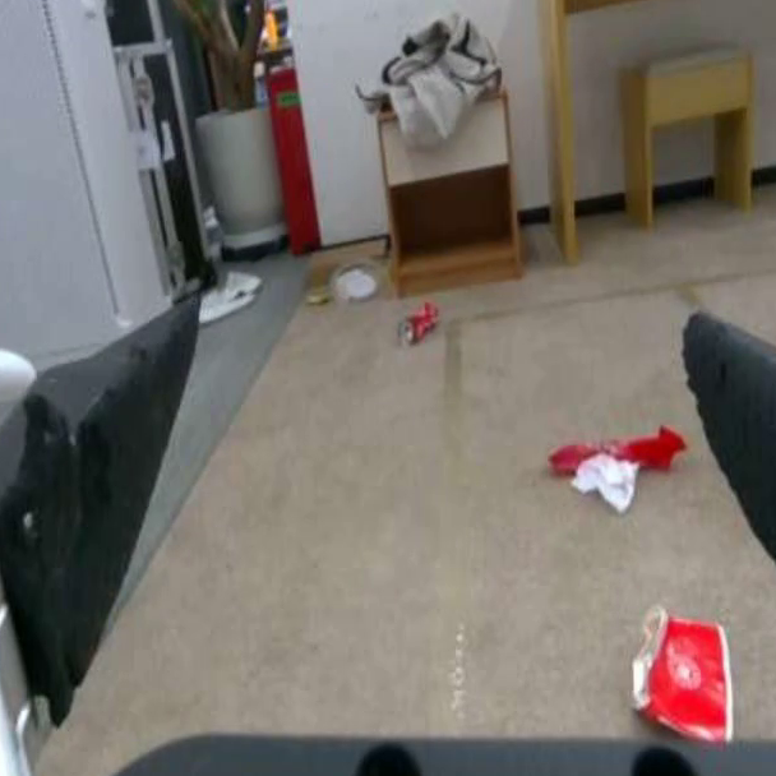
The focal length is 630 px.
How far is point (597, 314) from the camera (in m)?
1.611
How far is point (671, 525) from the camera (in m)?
0.943
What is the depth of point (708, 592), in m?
0.828
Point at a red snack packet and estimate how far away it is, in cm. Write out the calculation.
Pixel: (686, 674)
Edge pixels: (632, 675), (730, 675)
Apparent size = 730 − 632 = 98 px
Actual size ≈ 10.8 cm
Depth = focal length × actual size ÷ apparent size = 630 × 10.8 ÷ 98 = 69.4 cm
